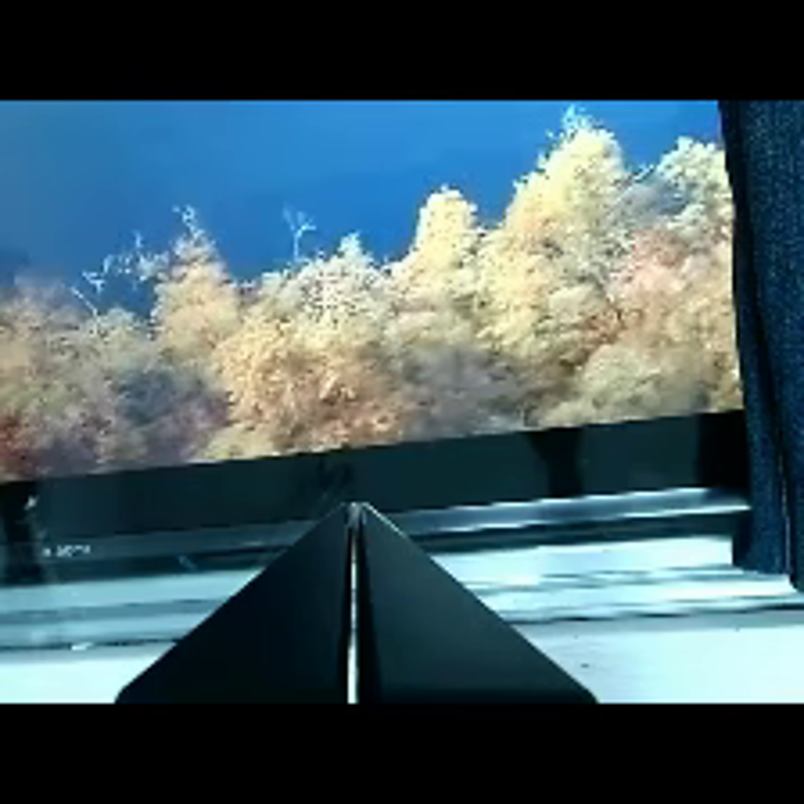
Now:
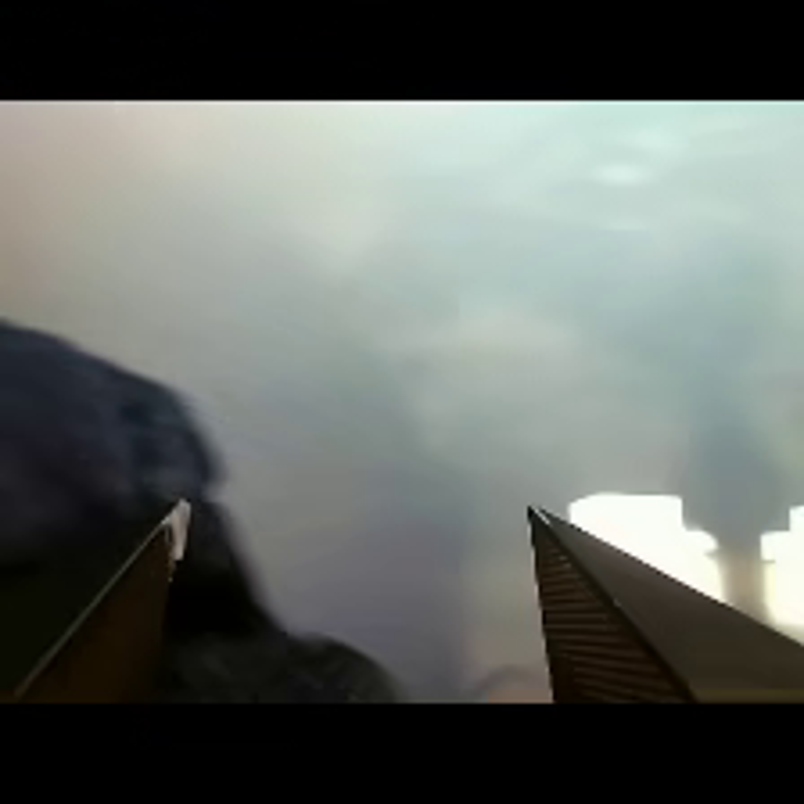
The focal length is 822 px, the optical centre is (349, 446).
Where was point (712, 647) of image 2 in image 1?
on the gripper
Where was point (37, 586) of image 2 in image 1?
on the gripper
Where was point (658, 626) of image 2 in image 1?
on the gripper
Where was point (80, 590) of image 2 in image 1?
on the gripper
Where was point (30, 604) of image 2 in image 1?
on the gripper
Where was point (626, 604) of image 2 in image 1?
on the gripper
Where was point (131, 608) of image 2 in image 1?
on the gripper
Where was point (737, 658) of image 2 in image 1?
on the gripper
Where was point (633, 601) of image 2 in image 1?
on the gripper
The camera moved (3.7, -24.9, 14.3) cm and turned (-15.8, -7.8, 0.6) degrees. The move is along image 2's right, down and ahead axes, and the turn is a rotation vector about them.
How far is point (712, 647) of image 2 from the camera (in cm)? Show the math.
Same point in image 1: it moves with the camera, so can't triangulate
Estimated depth ≈ 10.2 cm
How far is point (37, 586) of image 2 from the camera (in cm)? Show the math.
Same point in image 1: it moves with the camera, so can't triangulate
Estimated depth ≈ 11.8 cm
